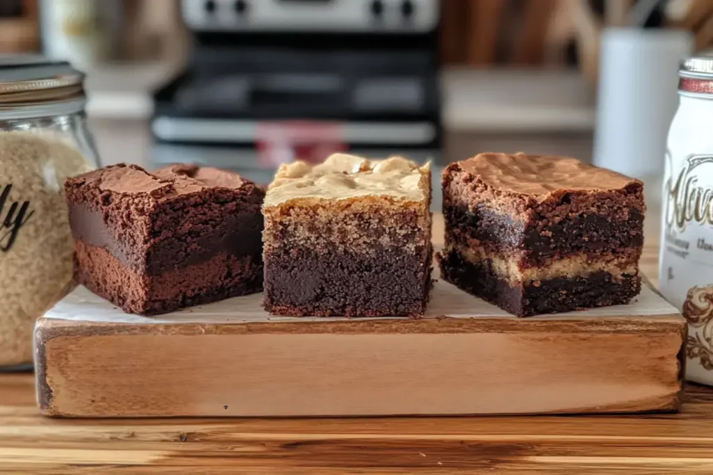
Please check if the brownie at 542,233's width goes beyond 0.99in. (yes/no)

Yes

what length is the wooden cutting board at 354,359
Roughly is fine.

About 9in

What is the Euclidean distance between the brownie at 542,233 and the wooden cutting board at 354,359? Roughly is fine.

About 3in

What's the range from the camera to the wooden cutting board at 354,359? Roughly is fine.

About 16in

